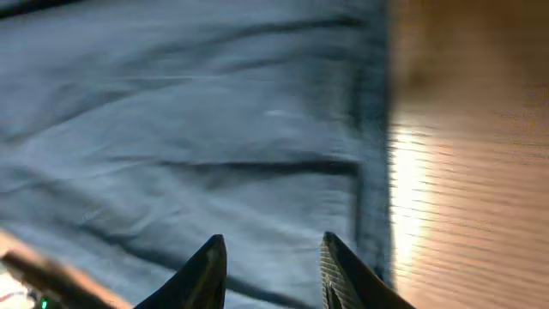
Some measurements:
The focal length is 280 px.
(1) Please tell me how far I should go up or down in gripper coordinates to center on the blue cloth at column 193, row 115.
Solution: up 2.2 cm
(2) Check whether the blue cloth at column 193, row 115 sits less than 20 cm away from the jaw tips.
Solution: yes
